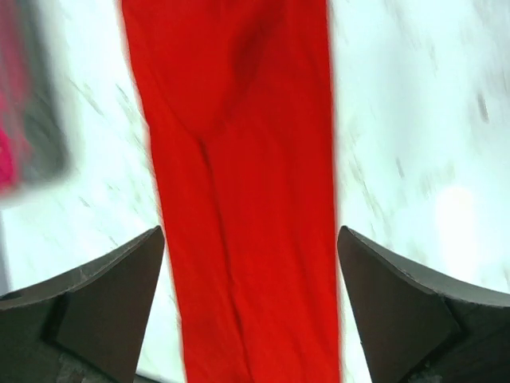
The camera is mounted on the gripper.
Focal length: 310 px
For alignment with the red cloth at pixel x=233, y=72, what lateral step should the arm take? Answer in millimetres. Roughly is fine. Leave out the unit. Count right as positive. -19
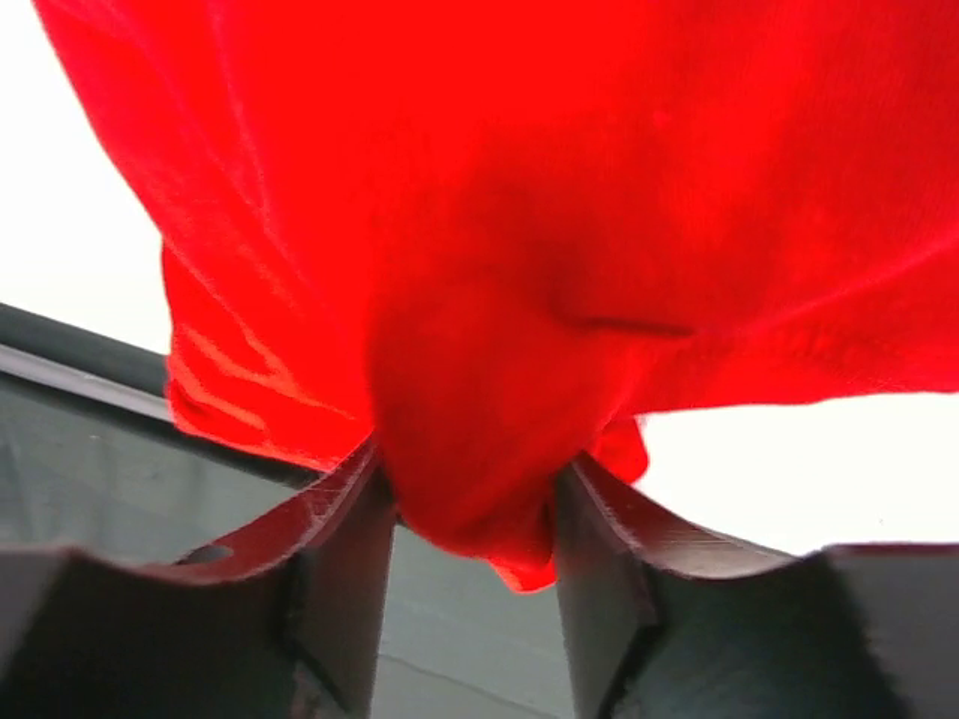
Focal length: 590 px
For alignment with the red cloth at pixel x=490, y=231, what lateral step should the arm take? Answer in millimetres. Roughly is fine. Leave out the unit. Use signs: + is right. 4
